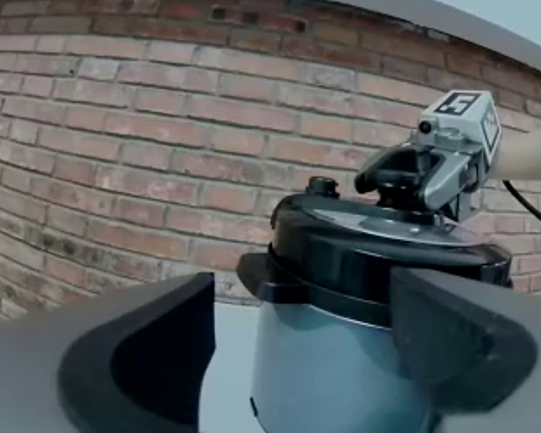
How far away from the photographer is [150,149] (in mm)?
522

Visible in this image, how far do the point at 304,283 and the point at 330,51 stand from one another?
1.705ft

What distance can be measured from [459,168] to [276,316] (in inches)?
8.91

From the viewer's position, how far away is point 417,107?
1.690 feet

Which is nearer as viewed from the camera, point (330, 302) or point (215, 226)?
point (330, 302)

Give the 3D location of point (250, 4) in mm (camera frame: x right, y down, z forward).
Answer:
(-59, -475, 475)

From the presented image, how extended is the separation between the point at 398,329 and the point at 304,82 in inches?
20.75

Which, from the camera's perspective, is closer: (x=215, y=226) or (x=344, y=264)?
(x=344, y=264)

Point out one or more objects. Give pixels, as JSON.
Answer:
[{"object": "cooker", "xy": [356, 397]}]

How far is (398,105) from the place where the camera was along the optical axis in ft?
1.688

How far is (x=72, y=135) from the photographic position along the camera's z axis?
51.6cm

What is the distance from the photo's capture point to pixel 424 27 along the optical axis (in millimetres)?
481

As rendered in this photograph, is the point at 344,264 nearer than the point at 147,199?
Yes

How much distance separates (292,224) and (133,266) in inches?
18.60

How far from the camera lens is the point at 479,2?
0.345 m

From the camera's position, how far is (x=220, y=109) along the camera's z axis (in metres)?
0.512

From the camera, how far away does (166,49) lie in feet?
1.611

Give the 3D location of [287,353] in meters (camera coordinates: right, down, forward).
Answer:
(0.011, 0.111, 0.211)
